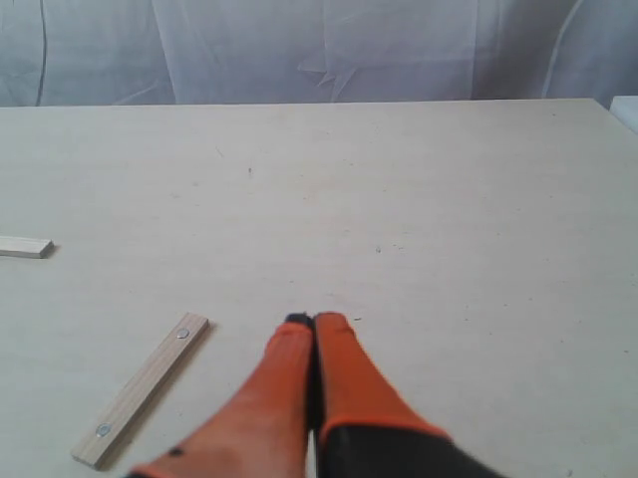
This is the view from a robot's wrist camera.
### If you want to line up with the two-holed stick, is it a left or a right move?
left

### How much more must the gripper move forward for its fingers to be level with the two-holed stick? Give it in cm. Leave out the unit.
15.0

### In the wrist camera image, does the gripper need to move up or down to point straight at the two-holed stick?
down

